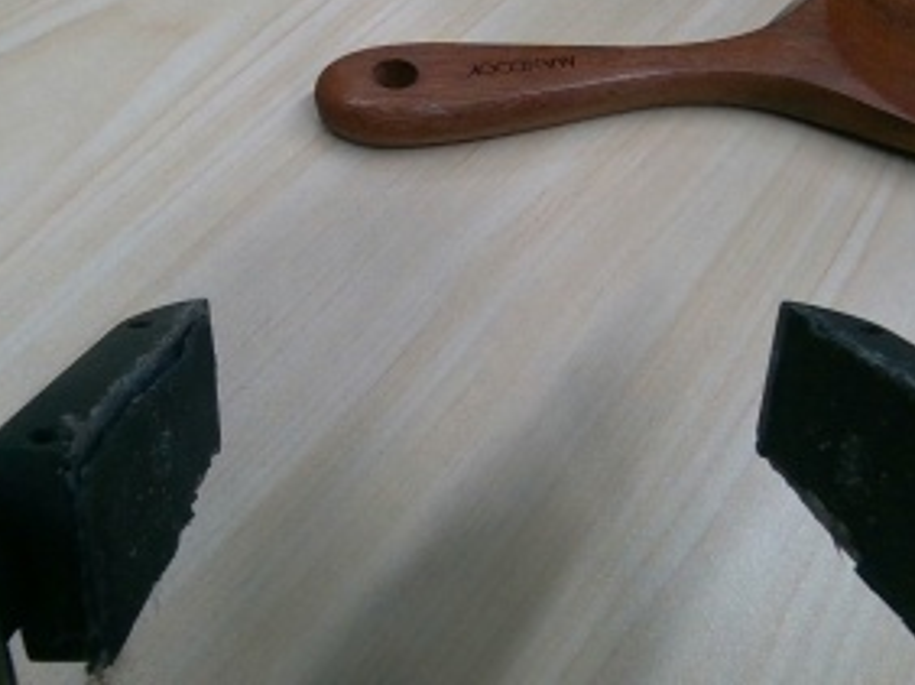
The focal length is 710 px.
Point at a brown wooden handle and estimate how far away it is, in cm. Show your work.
Location: (407, 92)
Endpoints: (316, 96), (763, 87)
Size in pixels = sqrt((763 - 316)**2 + (96 - 87)**2) = 447 px
True size ~ 10.5 cm
Distance from the camera = focal length * true size / size in pixels = 710 * 10.5 / 447 = 16.7 cm
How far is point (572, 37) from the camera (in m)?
0.183
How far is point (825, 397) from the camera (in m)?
0.085
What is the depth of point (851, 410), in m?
0.081
